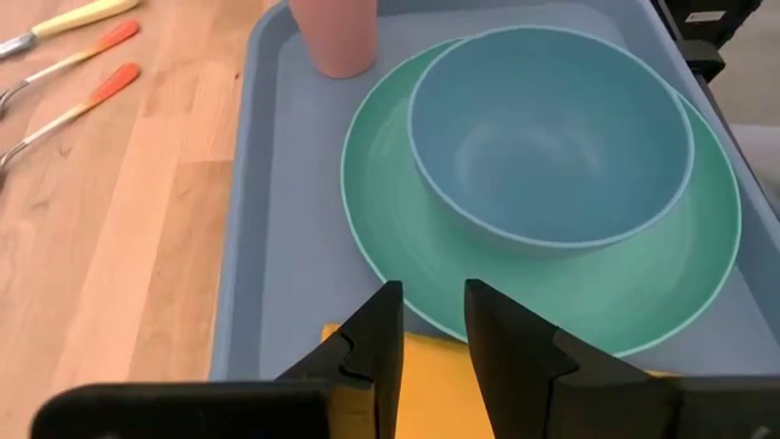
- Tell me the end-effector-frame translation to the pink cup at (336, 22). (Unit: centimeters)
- Left by 5 centimeters, up by 10 centimeters, forward by 24 centimeters.
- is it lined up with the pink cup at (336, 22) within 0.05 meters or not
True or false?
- False.
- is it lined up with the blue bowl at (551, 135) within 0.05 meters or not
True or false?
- False.
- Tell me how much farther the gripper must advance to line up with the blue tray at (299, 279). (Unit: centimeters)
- 14 centimeters.
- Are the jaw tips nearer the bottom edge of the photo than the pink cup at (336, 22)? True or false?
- True.
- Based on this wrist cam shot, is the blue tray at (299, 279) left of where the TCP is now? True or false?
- True.
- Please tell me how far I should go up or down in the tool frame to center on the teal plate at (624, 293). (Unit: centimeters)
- Down by 7 centimeters.
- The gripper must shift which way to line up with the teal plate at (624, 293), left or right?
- Right.
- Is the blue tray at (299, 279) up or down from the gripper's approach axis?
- Down.
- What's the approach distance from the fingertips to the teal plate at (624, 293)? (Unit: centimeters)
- 12 centimeters.
